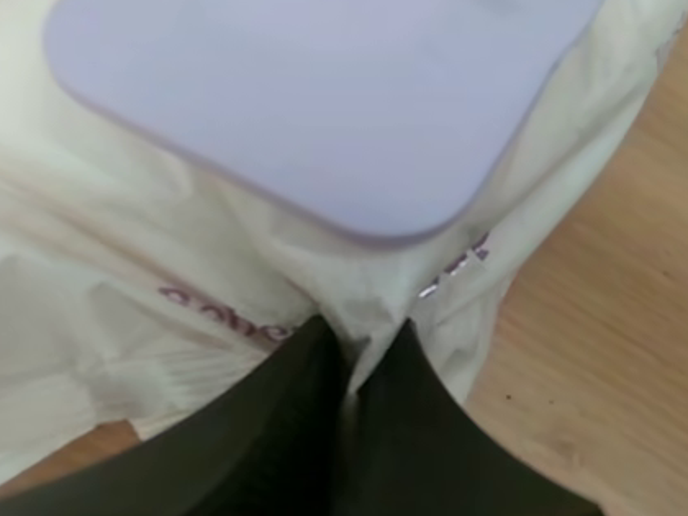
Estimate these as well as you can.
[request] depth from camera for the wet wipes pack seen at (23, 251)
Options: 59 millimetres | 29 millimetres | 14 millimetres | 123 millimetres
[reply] 123 millimetres
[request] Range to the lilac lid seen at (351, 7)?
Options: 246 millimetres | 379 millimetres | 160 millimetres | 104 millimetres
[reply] 104 millimetres
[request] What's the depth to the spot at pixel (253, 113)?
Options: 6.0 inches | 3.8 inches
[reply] 3.8 inches
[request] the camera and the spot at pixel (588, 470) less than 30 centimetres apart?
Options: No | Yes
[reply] Yes
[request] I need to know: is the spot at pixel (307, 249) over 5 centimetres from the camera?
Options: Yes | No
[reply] Yes
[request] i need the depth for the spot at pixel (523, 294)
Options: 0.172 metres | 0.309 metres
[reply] 0.172 metres
